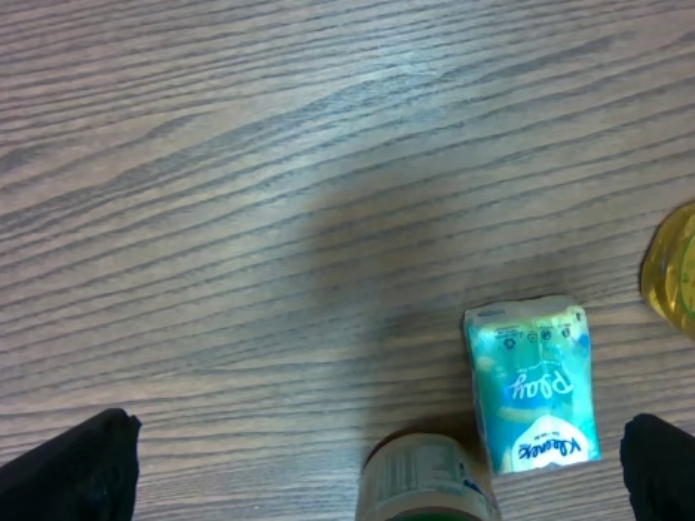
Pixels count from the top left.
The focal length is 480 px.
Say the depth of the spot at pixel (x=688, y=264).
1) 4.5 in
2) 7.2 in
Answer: 2
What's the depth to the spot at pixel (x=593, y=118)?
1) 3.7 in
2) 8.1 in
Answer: 2
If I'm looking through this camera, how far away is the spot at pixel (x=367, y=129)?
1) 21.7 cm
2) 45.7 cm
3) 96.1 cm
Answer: 1
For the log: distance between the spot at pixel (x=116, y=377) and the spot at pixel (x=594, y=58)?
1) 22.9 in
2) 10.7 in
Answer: 2
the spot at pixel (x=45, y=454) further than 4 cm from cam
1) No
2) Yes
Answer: 2
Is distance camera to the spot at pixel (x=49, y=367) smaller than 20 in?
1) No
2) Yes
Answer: 2
